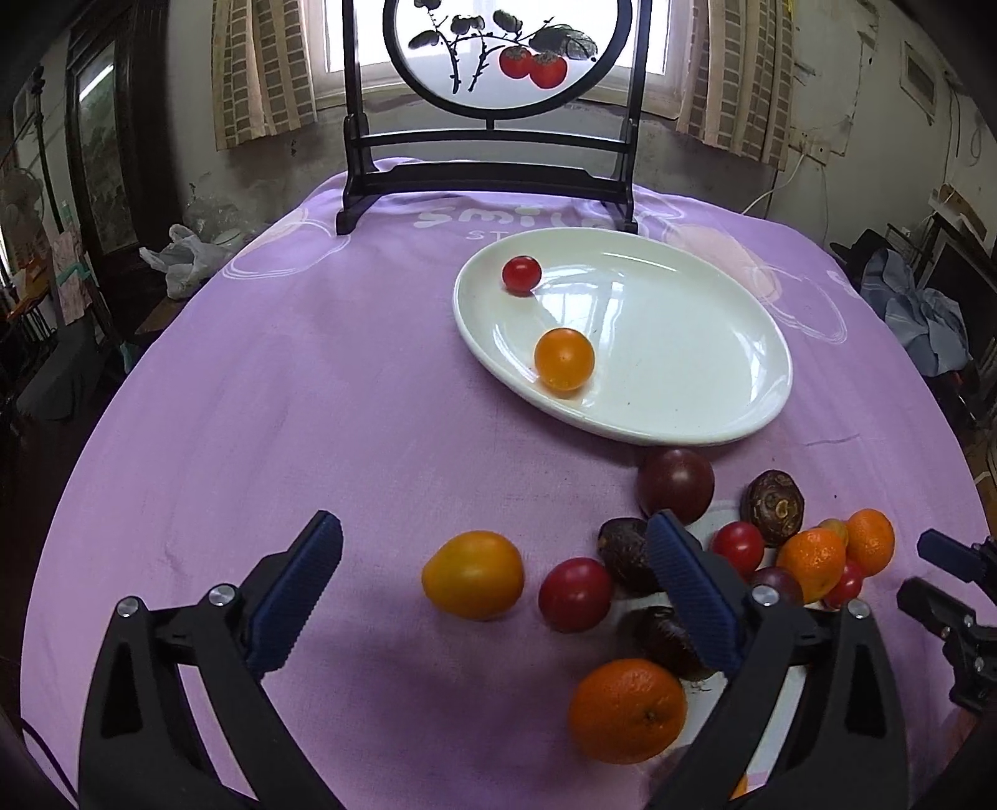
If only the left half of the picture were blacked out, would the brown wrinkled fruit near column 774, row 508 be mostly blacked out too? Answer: no
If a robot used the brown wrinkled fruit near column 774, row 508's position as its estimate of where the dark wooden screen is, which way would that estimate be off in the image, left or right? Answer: right
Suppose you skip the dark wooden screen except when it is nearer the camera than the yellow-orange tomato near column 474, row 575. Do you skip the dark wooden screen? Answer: yes
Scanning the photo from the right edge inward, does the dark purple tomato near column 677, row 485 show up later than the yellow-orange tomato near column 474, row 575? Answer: no
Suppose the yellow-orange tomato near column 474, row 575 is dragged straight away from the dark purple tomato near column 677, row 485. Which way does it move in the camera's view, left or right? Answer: left
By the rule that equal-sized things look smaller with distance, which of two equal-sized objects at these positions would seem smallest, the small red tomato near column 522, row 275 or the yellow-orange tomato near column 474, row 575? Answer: the small red tomato
